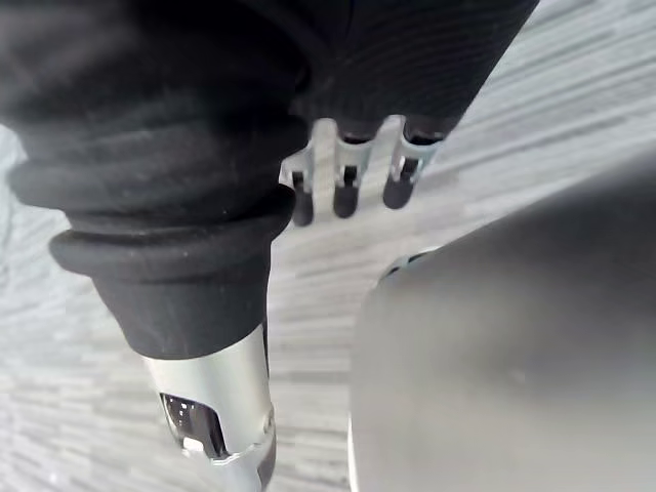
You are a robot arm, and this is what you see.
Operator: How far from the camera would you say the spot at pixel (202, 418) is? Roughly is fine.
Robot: 7 cm.
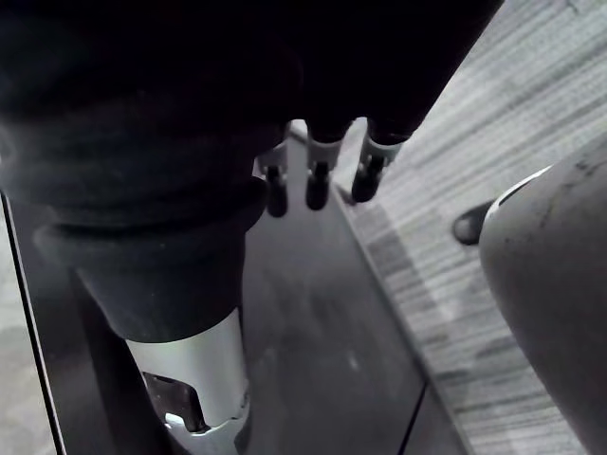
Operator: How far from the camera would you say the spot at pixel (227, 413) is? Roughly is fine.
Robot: 8 cm.
